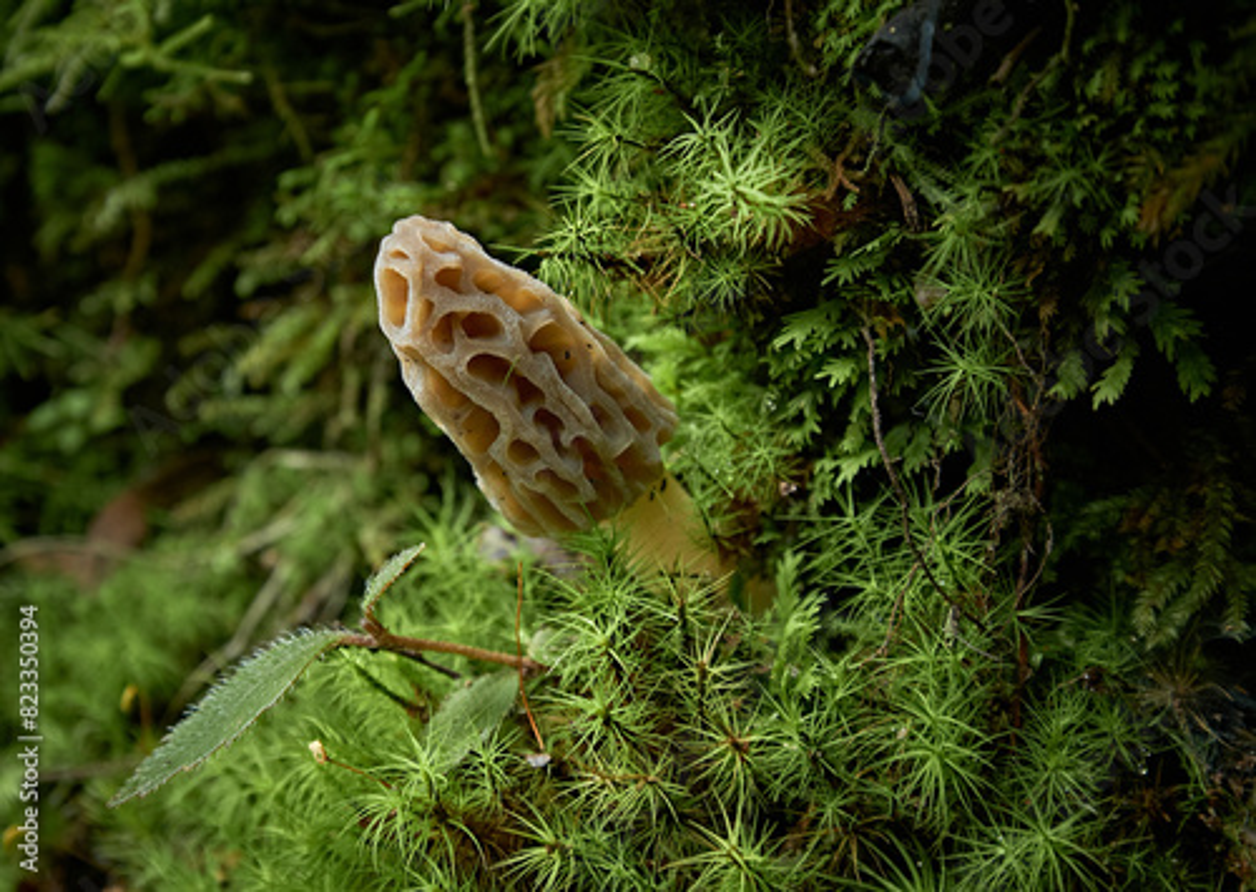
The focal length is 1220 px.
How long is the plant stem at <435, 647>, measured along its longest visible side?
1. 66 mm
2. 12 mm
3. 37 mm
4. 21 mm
3
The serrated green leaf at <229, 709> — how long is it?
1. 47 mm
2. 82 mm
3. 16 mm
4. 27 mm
1
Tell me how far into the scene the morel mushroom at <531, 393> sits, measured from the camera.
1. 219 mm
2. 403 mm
1
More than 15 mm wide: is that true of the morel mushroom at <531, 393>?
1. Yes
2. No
1
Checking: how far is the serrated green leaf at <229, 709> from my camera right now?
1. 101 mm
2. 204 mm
2
